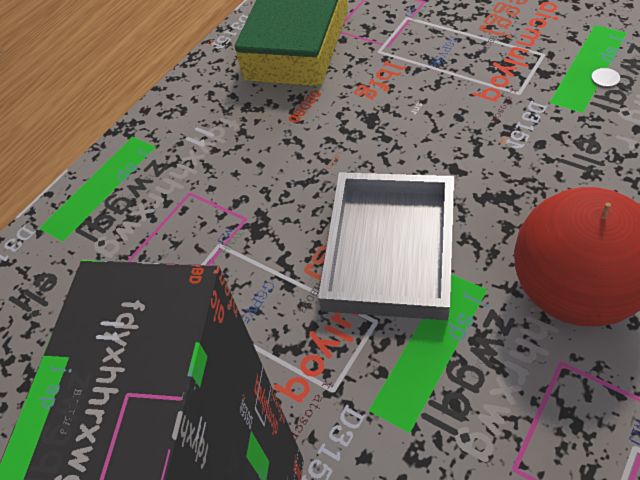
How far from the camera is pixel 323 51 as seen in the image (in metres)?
0.495

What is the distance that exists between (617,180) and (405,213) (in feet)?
0.466

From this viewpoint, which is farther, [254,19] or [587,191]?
[254,19]

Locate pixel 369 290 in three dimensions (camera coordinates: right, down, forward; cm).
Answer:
(3.0, 3.1, 38.8)

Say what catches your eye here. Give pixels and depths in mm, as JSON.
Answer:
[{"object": "coin", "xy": [605, 78], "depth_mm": 473}]

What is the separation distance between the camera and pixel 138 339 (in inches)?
6.74

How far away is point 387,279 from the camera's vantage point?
15.40 inches

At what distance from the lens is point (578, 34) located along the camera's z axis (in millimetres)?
508

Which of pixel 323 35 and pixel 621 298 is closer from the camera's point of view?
pixel 621 298

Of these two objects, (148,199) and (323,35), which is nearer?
(148,199)

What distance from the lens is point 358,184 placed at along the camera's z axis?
0.429 m

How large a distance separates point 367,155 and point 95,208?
200 mm

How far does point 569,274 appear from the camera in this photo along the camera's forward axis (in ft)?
1.041

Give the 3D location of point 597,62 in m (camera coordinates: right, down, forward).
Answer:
(0.213, -0.136, 0.487)

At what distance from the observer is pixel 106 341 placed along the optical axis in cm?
17.2

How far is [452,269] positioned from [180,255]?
17.8 centimetres

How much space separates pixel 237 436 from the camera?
208mm

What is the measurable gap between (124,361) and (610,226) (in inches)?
9.80
